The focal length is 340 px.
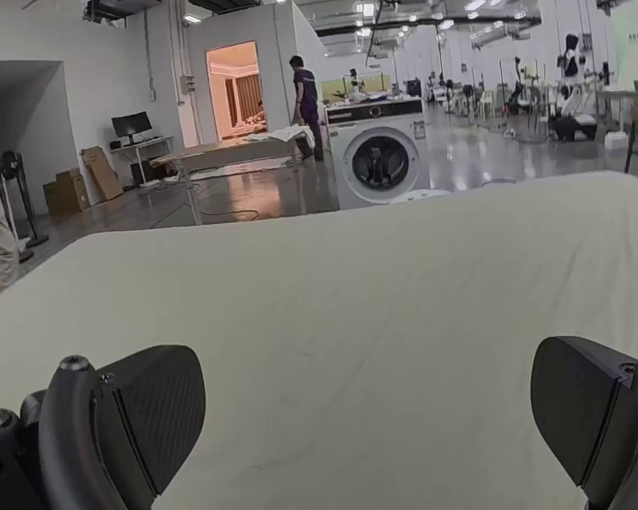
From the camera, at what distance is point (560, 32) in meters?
4.408

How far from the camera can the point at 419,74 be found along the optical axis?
6.906m

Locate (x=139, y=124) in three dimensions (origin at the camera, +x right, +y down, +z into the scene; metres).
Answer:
(-3.286, -2.117, 5.291)

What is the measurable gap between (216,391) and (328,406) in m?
0.154

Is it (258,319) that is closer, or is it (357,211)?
(258,319)

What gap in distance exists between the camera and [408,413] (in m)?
0.352

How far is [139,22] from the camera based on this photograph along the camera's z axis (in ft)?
16.810

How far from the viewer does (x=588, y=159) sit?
9.319 feet

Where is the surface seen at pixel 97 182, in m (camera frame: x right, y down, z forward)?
(-3.627, -0.954, 4.764)

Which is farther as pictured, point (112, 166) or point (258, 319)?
point (112, 166)

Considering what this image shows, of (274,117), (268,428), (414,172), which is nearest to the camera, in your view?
(268,428)

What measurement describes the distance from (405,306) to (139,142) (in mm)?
6128

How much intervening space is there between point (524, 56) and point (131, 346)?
8967 mm

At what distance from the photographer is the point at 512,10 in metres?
5.943

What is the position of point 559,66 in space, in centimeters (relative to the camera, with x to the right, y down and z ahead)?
(341.3, -257.9, 349.6)

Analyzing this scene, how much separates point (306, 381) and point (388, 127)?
5.782ft

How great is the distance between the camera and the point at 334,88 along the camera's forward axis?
683.6 cm

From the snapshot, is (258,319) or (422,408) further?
(258,319)

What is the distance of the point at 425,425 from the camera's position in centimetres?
33.3

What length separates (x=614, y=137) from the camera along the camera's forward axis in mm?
2896

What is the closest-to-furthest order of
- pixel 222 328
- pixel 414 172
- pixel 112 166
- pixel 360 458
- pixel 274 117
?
pixel 360 458, pixel 222 328, pixel 414 172, pixel 112 166, pixel 274 117

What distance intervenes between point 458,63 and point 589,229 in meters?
8.001

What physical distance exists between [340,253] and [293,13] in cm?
688.0
